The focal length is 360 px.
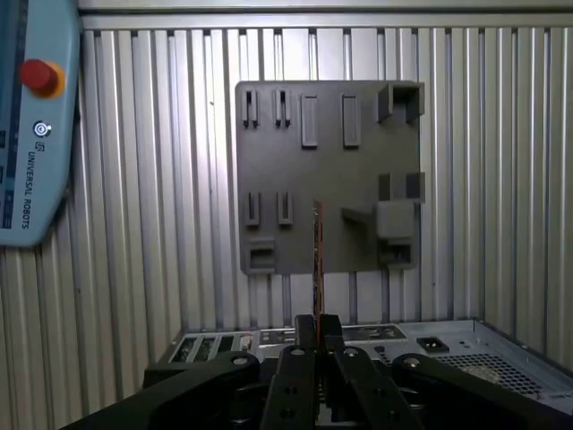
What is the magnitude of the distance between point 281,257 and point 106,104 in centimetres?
25.9

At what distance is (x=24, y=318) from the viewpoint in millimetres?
402

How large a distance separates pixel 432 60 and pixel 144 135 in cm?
34.2

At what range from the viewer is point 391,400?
87mm

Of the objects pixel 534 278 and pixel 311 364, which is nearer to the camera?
pixel 311 364

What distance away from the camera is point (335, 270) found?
1.341 ft

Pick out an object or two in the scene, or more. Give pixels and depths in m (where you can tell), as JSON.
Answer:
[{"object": "ram", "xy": [318, 260]}, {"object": "tray", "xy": [269, 162], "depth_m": 0.395}, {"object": "pendant", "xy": [28, 134], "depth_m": 0.357}]

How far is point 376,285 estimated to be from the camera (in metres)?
0.418

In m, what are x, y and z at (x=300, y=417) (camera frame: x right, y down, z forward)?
(0.003, 0.044, 0.079)

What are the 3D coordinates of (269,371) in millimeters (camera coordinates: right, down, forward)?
(-6, 52, 120)

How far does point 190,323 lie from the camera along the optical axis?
16.08 inches

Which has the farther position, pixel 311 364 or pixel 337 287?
pixel 337 287

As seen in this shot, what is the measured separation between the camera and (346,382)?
0.331ft

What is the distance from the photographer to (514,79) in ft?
1.355

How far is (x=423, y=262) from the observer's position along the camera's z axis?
0.418 m

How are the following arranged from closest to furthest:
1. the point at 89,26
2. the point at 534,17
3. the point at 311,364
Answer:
the point at 311,364, the point at 89,26, the point at 534,17

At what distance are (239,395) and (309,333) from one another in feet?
0.139

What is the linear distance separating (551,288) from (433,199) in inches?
7.29
